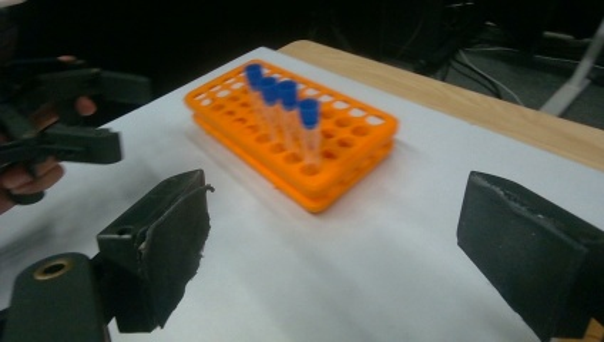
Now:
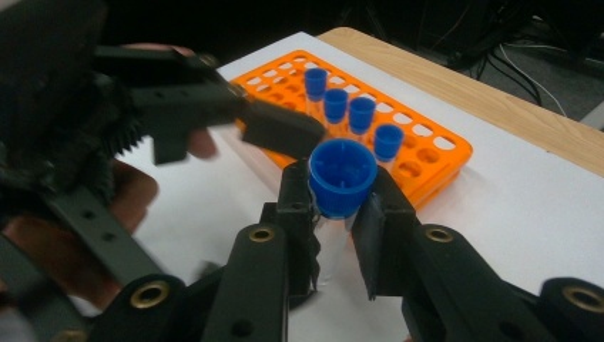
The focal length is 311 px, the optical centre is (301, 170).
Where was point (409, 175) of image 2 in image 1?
[345, 148]
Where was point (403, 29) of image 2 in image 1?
[368, 42]
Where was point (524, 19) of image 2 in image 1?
[478, 25]
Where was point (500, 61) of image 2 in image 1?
[462, 65]
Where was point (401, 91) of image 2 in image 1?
[348, 88]
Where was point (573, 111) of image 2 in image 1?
[531, 103]
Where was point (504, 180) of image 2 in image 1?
[434, 149]
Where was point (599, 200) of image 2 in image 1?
[510, 157]
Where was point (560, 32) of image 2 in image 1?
[510, 34]
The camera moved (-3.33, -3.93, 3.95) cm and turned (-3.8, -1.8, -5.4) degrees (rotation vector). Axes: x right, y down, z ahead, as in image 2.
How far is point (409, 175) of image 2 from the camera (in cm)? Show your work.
Match in image 1: (345, 148)
Lens distortion: small
Without the rotation = (345, 148) rotated by (3.8, 1.8, 5.4) degrees = (358, 132)
Disparity in x = 358 - 409 = -51 px
Pixels from centre = 358 - 301 = 57 px
Depth = (focal length * move right - pixels from centre * move ahead) / disparity = (311 * (-3.33) - 57 * 3.95) / (-51) = (-1035.63 - 225.15) / (-51) = -1260.78 / (-51) = 24.7 cm
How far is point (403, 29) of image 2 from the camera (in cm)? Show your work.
Match in image 1: (368, 42)
Lens distortion: small
Without the rotation = (368, 42) rotated by (3.8, 1.8, 5.4) degrees = (394, 24)
Disparity in x = 394 - 403 = -9 px, too small to triangulate
Depth: about 141.4 cm
